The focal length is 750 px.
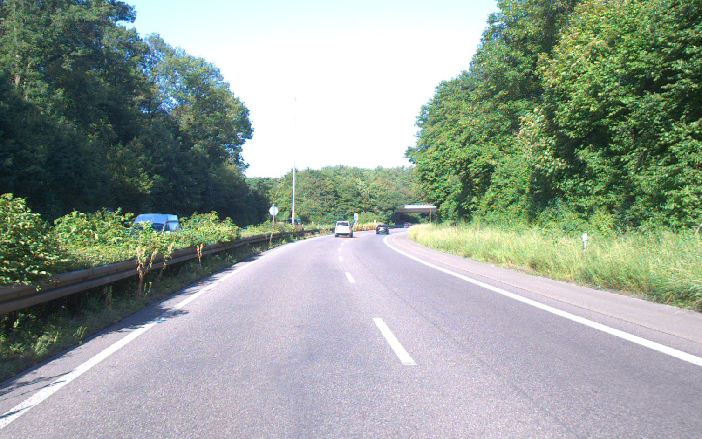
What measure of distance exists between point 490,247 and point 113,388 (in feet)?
93.4

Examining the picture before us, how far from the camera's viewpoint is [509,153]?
5506 cm

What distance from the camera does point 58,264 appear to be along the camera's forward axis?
9.26 meters

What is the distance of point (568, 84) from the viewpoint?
3060 centimetres

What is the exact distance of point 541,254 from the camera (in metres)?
26.3

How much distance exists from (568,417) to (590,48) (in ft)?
84.1

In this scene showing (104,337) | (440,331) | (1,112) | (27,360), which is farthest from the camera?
(1,112)

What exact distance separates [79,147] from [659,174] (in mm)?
47539

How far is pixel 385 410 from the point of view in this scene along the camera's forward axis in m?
6.41

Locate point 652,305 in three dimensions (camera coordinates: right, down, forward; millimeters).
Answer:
(6352, 1721, 15999)

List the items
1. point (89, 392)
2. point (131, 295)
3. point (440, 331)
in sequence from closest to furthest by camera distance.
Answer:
point (89, 392)
point (440, 331)
point (131, 295)

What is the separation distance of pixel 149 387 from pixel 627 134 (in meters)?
22.7

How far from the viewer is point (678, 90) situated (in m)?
23.2

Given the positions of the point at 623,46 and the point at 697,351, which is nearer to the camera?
the point at 697,351

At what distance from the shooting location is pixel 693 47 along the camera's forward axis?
2133 cm

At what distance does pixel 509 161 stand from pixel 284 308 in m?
38.3

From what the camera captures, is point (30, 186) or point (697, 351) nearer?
point (697, 351)

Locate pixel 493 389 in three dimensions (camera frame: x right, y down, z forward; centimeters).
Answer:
(136, 155, 721)

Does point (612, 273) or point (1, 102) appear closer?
point (612, 273)

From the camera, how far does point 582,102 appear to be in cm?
3001

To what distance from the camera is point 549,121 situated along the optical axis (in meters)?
34.4

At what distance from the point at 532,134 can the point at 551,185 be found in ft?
13.8

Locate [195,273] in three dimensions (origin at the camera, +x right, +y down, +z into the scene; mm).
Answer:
(-4372, 1454, 21027)
